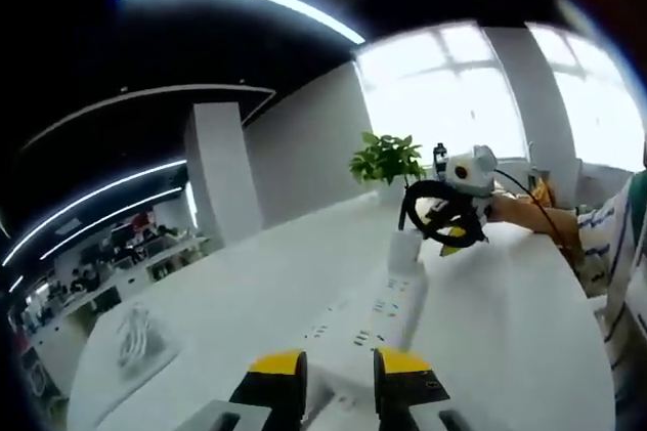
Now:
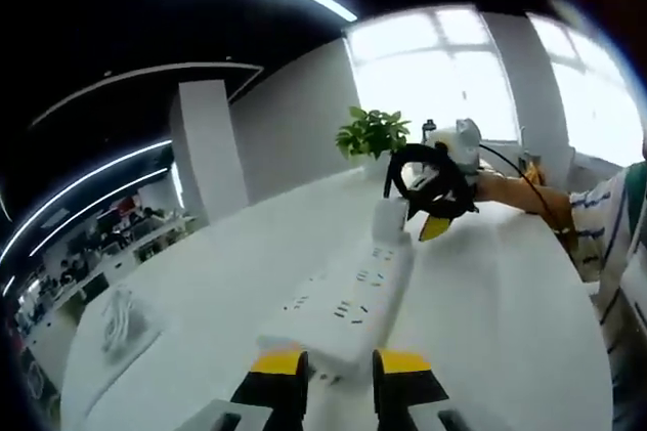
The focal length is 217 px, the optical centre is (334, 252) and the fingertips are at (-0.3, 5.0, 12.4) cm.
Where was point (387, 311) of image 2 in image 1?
[402, 339]
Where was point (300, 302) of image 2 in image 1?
[320, 331]
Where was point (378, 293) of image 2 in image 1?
[393, 323]
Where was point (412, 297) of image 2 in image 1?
[425, 323]
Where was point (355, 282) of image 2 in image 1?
[372, 312]
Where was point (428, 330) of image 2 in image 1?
[441, 354]
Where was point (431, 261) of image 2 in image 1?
[445, 289]
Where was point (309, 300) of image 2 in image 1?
[328, 329]
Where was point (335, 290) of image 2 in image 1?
[353, 320]
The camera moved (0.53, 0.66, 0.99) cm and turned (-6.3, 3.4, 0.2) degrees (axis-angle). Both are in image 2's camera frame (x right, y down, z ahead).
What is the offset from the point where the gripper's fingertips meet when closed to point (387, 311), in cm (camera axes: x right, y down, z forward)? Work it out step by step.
In image 1: (402, 339)
Lens distortion: small
Corrected for the turn = (402, 339) rotated by (6.3, -3.4, -0.2) degrees = (386, 311)
Disparity in x = 386 - 387 = -1 px, too small to triangulate
Depth ≈ 15.7 cm
Right of the camera ≈ 4.0 cm
Down from the camera ≈ 4.5 cm
From the fingertips = (right, down, depth) - fingertips = (4.0, 4.5, 15.7) - (-0.3, 5.0, 12.4) = (4.3, -0.5, 3.3) cm
Between the fingers? no
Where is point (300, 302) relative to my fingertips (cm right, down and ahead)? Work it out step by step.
In image 1: (320, 331)
Lens distortion: small
Corrected for the turn = (320, 331) rotated by (6.3, -3.4, -0.2) degrees = (308, 305)
Disparity in x = 308 - 300 = 8 px, too small to triangulate
Depth ≈ 15.9 cm
Right of the camera ≈ -2.6 cm
Down from the camera ≈ 3.8 cm
From the fingertips = (right, down, depth) - fingertips = (-2.6, 3.8, 15.9) - (-0.3, 5.0, 12.4) = (-2.3, -1.2, 3.5) cm
Between the fingers? no
